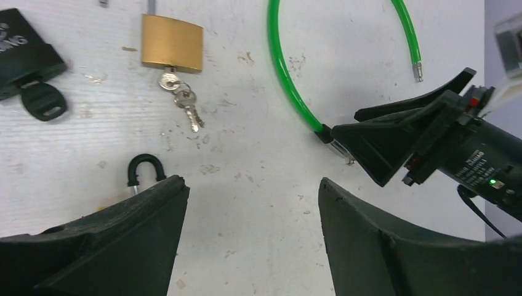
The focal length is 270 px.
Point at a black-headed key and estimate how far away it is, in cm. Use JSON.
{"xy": [44, 101], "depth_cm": 20.5}
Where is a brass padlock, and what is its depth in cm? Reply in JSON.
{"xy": [172, 44], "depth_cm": 25.5}
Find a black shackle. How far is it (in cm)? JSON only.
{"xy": [145, 158], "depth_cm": 25.2}
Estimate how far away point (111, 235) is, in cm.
7.5
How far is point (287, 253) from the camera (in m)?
0.34
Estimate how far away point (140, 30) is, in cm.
25.4
